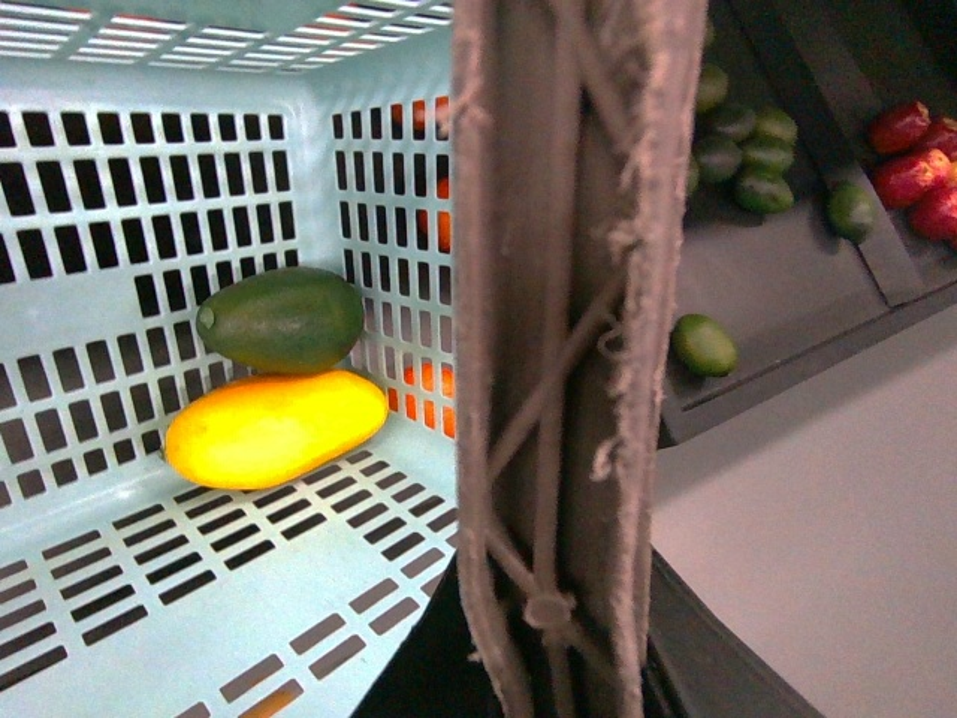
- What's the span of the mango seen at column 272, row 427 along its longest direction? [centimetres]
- It measures roughly 11.2 cm.
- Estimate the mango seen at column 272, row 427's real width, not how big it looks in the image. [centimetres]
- Probably around 5.5 cm.
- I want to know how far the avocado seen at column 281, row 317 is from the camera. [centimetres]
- Estimated at 29.4 cm.
